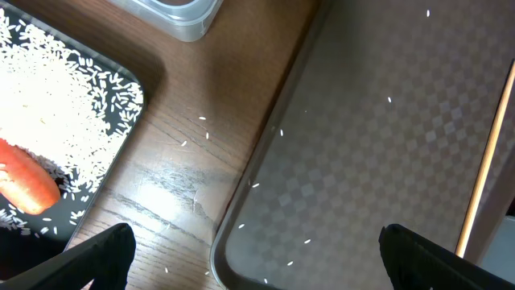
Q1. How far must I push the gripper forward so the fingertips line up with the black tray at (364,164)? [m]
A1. Along the gripper's pointing direction, the black tray at (364,164) lies ahead of the fingertips by 0.166m.

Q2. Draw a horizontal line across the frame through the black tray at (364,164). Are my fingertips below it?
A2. Yes.

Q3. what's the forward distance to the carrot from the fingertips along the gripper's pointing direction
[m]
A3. The forward distance from the fingertips along the gripper's pointing direction to the carrot is 0.098m.

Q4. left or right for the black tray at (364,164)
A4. Relative to the end effector, the black tray at (364,164) falls on the right.

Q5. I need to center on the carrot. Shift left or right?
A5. Relative to the gripper, the carrot is on the left.

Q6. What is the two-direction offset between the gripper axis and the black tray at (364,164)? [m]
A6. To center the black tray at (364,164) on the tool axis, the gripper moves 0.110m right and 0.066m down.

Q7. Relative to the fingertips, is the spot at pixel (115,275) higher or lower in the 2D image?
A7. The spot at pixel (115,275) is lower in the 2D image.

